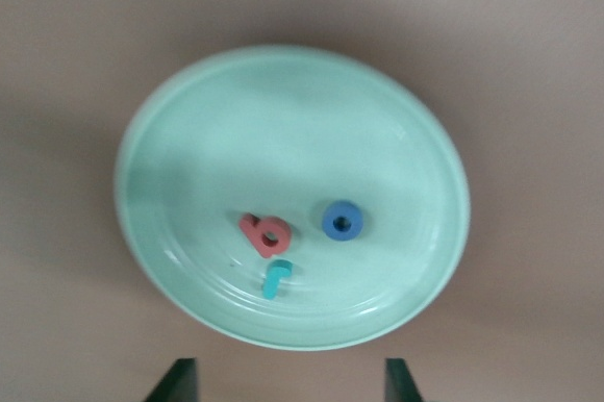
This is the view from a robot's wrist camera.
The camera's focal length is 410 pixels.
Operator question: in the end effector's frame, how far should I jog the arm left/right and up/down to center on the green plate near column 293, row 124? You'd move 0.3 cm left and 11.0 cm up.
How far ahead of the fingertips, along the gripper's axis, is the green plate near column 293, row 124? I'd say 6.9 cm.
